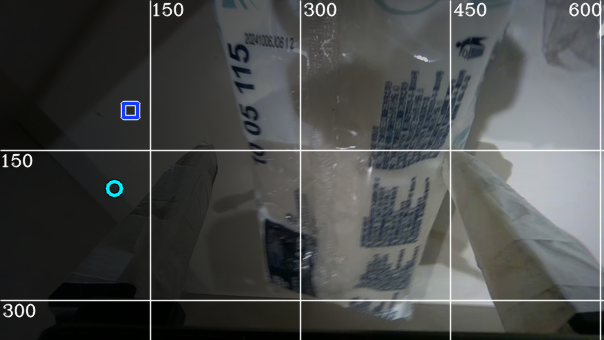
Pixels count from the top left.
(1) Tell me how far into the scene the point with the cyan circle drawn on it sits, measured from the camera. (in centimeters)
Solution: 32.3 cm
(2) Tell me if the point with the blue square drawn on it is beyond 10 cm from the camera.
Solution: yes
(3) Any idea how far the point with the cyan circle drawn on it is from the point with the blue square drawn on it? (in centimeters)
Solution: 11.9 cm
